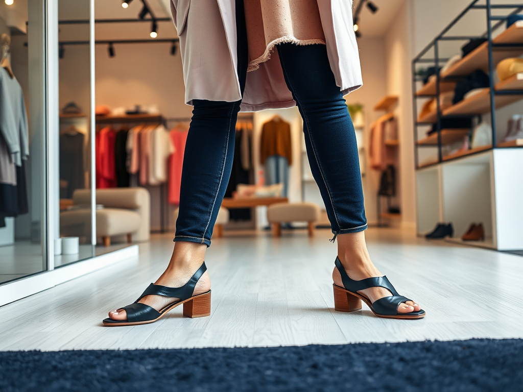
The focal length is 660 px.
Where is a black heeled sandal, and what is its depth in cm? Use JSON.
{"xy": [180, 292], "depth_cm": 148.6}
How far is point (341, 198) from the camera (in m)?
1.505
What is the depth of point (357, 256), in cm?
150.8
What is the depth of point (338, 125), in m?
1.514
